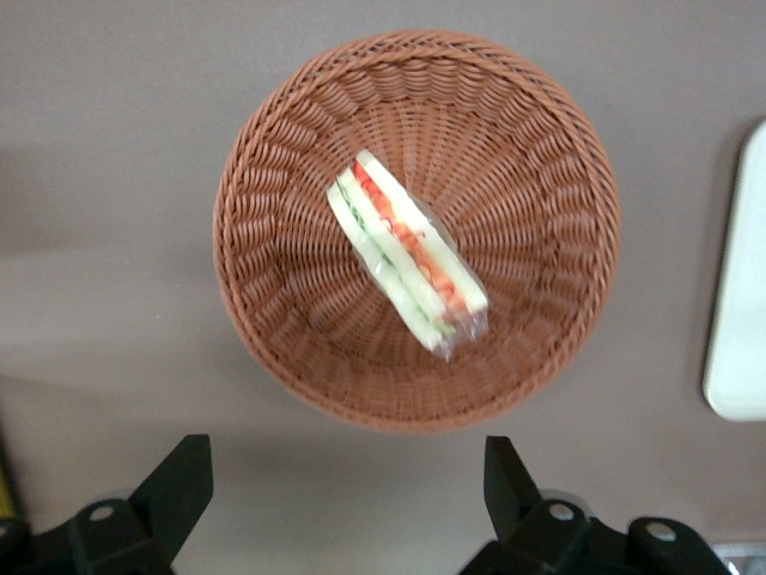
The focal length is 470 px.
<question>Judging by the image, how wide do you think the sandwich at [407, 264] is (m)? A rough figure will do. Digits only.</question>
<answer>0.05</answer>
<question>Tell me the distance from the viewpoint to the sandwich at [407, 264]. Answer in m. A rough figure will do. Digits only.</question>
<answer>0.29</answer>
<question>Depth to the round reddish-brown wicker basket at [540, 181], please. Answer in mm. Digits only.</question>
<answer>360</answer>
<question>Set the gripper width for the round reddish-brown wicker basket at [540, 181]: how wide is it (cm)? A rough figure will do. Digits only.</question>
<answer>29</answer>
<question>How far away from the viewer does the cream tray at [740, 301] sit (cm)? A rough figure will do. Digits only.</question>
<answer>40</answer>
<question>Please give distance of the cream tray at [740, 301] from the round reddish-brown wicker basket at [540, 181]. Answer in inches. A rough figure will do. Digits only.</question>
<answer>8</answer>
